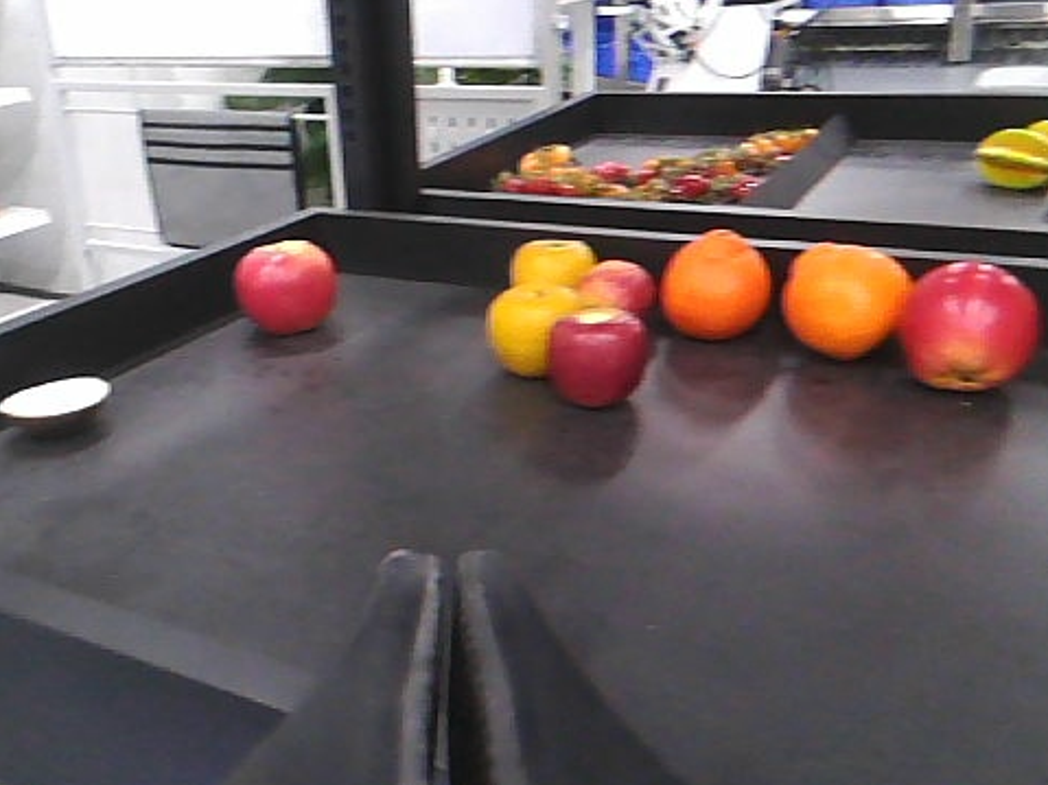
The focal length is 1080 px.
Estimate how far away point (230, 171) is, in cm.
219.3
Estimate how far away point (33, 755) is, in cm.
56.6
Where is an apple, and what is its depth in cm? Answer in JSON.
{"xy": [972, 322], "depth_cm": 79.3}
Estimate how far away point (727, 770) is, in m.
0.479
